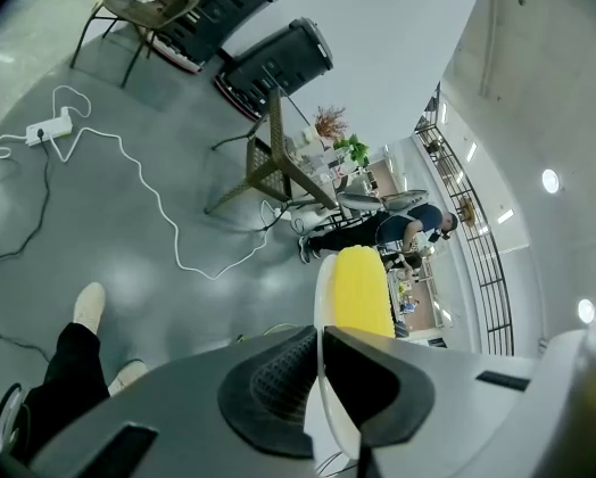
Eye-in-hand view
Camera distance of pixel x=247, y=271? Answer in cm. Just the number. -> 117.3
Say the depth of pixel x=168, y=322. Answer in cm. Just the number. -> 66.0
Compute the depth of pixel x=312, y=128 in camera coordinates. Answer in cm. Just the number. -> 94.3
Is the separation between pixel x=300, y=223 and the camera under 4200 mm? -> yes
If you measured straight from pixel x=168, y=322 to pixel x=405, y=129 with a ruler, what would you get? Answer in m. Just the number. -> 4.632
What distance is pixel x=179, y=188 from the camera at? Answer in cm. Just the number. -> 90.2
